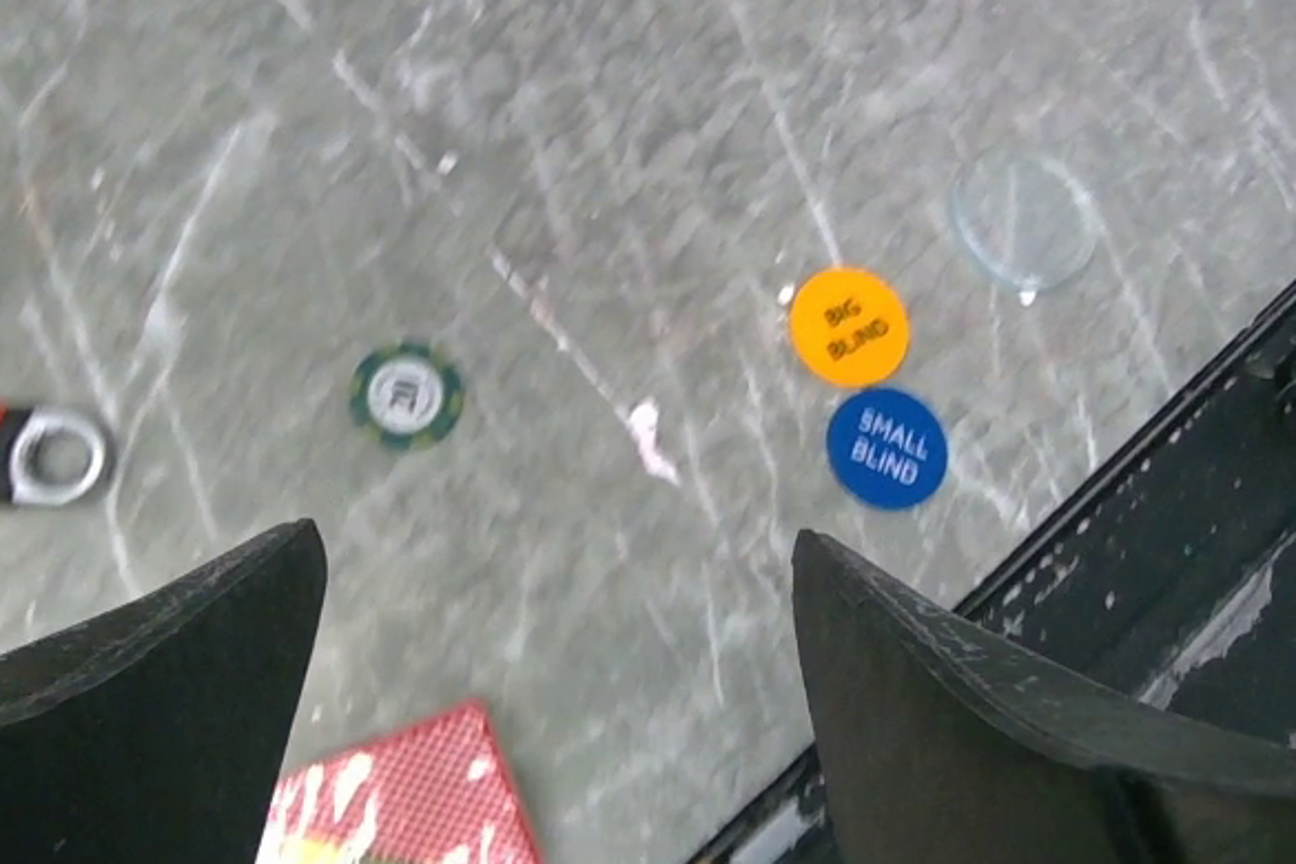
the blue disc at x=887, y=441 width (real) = 4.9 centimetres.
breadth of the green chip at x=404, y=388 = 4.0 centimetres.
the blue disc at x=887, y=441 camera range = 37.0 centimetres.
